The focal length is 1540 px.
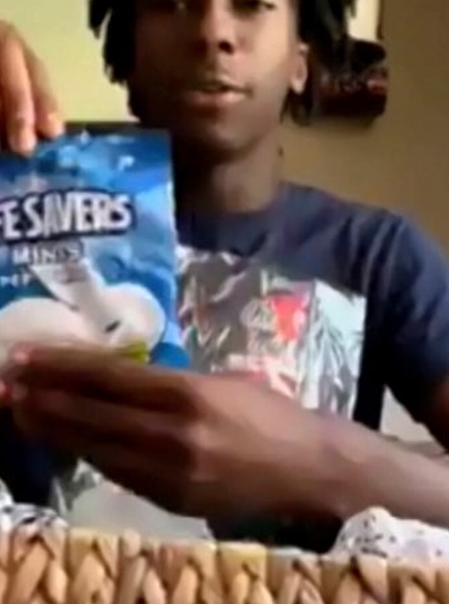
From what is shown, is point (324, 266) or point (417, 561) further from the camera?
point (324, 266)

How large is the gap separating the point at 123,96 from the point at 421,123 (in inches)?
13.1

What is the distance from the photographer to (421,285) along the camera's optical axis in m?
1.07

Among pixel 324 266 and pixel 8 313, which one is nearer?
pixel 8 313

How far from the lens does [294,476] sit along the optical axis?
2.60 feet

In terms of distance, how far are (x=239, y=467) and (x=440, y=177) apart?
0.97 m

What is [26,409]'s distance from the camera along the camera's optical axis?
0.78 meters

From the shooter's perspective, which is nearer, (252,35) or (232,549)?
(232,549)

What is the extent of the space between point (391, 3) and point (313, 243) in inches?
29.1

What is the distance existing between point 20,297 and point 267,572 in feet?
0.66

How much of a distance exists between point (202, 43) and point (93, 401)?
0.40m

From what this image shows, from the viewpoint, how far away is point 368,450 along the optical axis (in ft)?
2.67

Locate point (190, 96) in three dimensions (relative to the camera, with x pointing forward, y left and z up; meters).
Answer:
(1.08, 0.02, 0.15)

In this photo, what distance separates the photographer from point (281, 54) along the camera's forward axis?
44.2 inches

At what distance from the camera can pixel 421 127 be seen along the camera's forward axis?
1.71 m

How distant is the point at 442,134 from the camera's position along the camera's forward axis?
1.71m

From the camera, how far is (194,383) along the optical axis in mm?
756

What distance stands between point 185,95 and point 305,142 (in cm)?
64

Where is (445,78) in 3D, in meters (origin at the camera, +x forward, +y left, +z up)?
(1.73, -0.25, 0.25)

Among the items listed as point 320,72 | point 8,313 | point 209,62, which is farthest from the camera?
point 320,72

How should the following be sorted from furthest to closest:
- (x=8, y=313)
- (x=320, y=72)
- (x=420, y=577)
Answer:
(x=320, y=72)
(x=8, y=313)
(x=420, y=577)

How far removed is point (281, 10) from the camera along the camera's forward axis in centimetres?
113

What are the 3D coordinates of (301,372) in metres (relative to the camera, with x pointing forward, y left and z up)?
(0.97, -0.05, -0.04)
